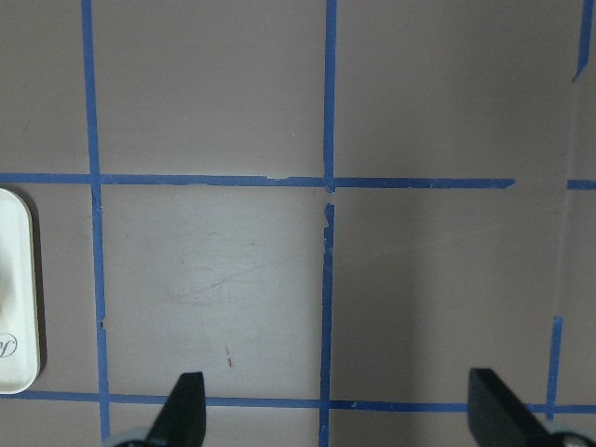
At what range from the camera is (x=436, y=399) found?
18.29 inches

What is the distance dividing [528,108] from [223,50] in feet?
1.004

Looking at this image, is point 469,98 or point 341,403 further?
point 341,403

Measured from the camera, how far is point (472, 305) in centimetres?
45.0

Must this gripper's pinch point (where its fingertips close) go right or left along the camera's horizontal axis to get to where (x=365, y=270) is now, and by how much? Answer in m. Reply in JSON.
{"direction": "right", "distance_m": 0.054}

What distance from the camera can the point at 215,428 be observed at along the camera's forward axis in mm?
476

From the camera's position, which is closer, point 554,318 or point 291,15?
point 291,15

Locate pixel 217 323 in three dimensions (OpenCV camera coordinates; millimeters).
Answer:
(-90, 108, 461)

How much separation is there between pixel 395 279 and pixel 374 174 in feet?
0.366

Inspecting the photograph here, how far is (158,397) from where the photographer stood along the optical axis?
1.553 ft

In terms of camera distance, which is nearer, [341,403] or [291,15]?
[291,15]

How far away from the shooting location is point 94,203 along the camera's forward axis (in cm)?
44.7

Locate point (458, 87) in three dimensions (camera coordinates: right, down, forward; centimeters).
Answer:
(15.3, -13.3, 42.2)

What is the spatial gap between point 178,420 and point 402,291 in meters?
0.362

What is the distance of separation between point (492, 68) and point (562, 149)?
0.108 meters

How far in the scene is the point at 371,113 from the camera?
42.8 cm

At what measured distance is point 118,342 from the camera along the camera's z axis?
46.6 centimetres

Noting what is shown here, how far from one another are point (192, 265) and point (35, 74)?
24.8cm

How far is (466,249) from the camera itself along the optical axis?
17.43 inches

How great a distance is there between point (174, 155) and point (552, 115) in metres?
0.379

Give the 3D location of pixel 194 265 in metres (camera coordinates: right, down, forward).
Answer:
(-0.113, 0.045, 0.453)

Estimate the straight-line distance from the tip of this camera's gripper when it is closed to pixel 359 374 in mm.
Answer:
325

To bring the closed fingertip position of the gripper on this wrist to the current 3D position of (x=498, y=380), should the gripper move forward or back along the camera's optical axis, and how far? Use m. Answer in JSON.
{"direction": "back", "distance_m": 0.026}

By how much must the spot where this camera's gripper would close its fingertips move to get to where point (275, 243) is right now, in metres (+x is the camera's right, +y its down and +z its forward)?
(-0.040, -0.037, 0.287)

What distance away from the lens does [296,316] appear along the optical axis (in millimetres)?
457
